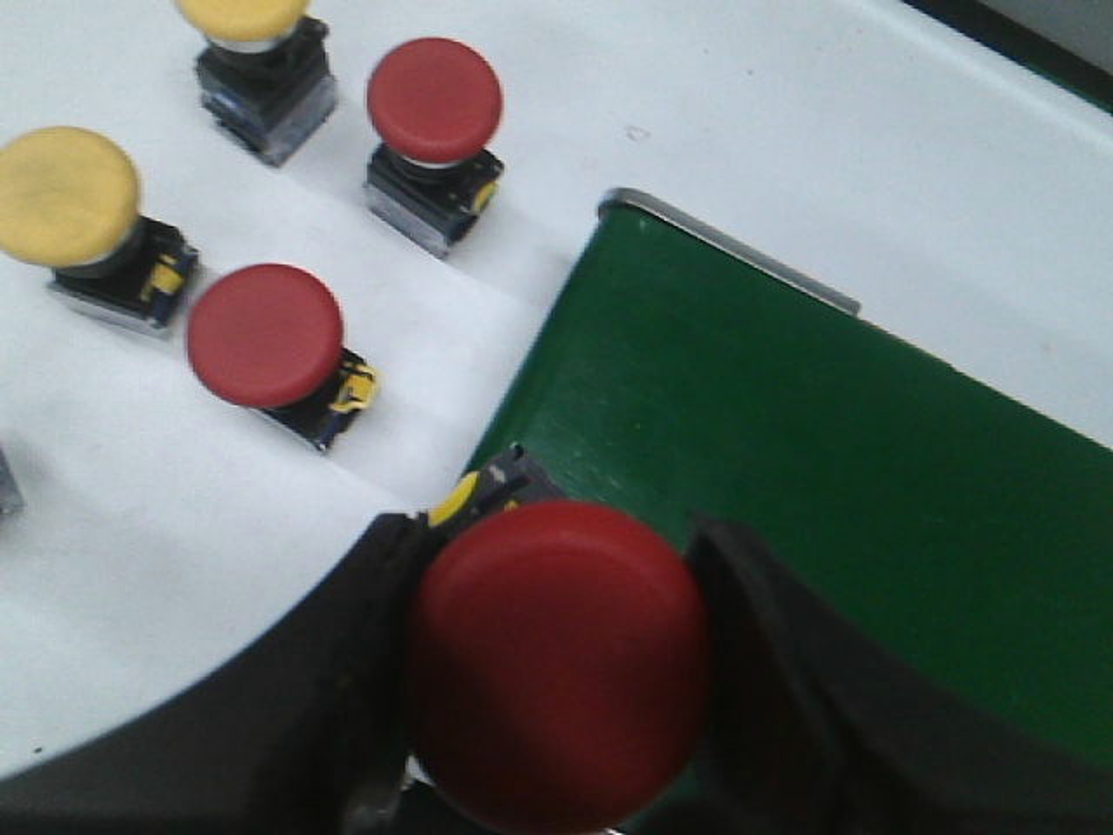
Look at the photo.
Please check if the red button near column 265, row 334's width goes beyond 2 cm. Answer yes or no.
yes
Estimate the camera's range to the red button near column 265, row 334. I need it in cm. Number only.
21.2
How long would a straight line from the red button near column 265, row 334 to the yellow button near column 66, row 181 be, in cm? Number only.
6.3
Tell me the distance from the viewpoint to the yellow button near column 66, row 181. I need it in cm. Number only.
21.5
